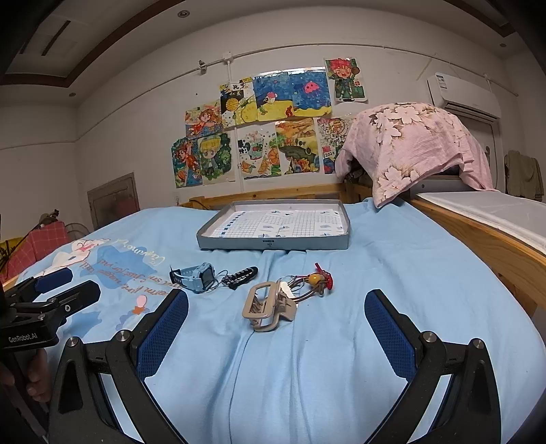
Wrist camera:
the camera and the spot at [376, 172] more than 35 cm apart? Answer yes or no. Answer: yes
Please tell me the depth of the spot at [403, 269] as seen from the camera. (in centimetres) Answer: 23.0 cm
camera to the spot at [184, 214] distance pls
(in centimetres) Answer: 62.2 cm
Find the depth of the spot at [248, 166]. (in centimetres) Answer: 135.6 cm
